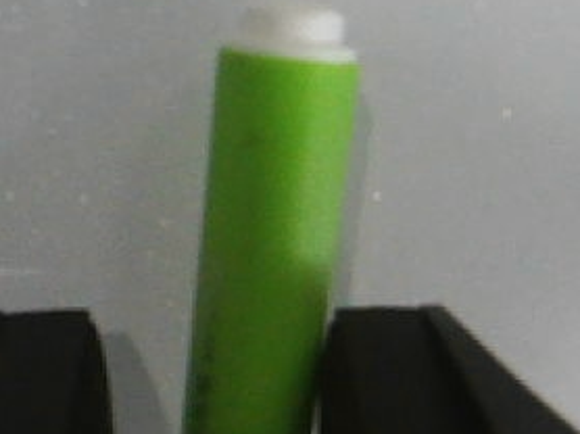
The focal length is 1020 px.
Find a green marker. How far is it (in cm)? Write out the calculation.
Position in the image: (284, 113)
Opposite edges: (195, 318), (319, 330)
Apparent size = √((319 − 195)² + (330 − 318)²) = 125 px
True size ≈ 1.3 cm
Depth = focal length × true size / apparent size = 1020 × 1.3 / 125 = 10.6 cm
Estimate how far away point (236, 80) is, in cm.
10.1
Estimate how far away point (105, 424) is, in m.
0.109
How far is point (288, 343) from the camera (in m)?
0.105
